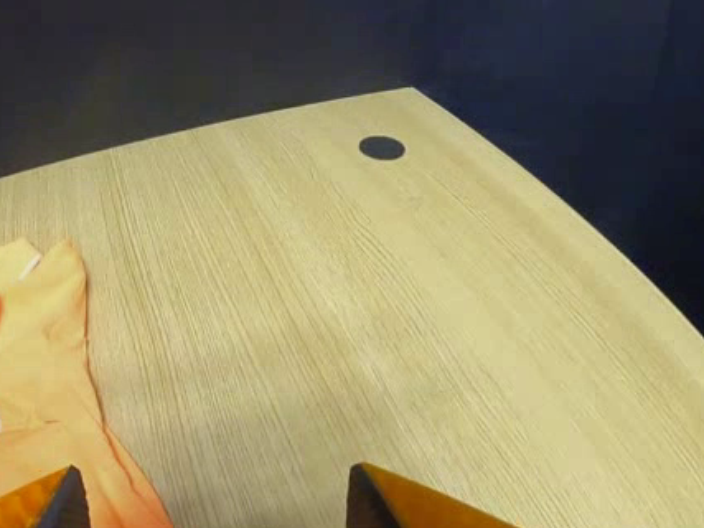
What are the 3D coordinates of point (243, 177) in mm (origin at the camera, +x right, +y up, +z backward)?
(-114, 105, -550)

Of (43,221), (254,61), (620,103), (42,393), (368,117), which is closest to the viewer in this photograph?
(42,393)

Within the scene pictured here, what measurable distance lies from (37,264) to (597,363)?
18.94 inches

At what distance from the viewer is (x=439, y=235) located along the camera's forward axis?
1.596 feet

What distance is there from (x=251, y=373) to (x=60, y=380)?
0.14 m

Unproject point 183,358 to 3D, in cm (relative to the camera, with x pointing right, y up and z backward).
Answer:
(-12.0, -7.9, -36.4)

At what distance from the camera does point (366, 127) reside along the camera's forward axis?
2.098 feet

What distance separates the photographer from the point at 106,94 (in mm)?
524

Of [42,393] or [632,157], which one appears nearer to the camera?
[42,393]

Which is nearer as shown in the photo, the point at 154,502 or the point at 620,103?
the point at 154,502

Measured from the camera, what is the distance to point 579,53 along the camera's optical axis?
735 mm

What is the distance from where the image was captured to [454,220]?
505 mm

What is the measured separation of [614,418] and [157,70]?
0.58m

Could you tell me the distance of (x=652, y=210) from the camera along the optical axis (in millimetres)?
994

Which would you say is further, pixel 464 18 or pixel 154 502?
pixel 464 18

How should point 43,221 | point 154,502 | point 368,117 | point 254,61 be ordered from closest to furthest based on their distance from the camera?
point 154,502 → point 43,221 → point 254,61 → point 368,117

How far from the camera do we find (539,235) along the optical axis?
49.2 cm

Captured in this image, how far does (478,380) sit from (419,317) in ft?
0.25

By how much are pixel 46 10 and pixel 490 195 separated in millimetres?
497

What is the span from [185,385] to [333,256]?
18.3 cm

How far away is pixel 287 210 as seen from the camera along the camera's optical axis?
50.9 centimetres

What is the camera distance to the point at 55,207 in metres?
0.50

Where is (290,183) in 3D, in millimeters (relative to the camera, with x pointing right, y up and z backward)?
(-62, 94, -544)
